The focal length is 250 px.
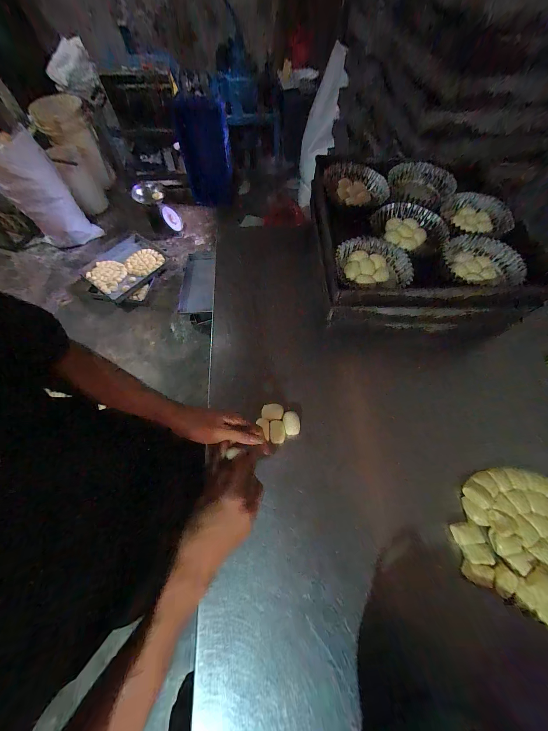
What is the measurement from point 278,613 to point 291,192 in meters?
2.412

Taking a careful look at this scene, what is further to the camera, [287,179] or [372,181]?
[287,179]

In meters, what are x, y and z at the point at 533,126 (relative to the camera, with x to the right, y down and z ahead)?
(0.632, -0.583, 0.620)

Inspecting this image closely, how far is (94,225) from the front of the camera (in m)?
1.826

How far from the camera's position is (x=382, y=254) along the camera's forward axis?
55.4 centimetres

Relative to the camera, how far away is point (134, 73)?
149.3 cm

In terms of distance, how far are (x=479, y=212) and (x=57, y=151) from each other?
2.427 m

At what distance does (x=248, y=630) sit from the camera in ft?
1.291

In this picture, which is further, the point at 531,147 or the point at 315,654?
the point at 531,147

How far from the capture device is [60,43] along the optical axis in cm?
142.7

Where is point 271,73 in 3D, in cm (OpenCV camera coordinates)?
(-1.2, -146.2, 127.2)

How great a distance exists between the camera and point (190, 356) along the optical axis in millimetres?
1583

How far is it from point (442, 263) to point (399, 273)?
0.091 m

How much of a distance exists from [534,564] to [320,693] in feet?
1.254

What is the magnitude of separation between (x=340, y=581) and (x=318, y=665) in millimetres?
106

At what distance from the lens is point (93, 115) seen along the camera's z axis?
171.4cm

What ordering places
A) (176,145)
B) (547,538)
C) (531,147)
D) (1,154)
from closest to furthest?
(547,538)
(531,147)
(1,154)
(176,145)

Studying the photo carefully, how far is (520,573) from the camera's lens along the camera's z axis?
0.402m

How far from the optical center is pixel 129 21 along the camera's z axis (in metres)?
1.276

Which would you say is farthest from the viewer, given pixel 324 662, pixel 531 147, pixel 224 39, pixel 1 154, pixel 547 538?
pixel 1 154

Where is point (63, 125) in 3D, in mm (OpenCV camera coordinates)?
(-1320, -1504, 1592)

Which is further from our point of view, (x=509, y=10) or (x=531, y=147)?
(x=531, y=147)

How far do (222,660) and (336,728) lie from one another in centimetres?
17.3
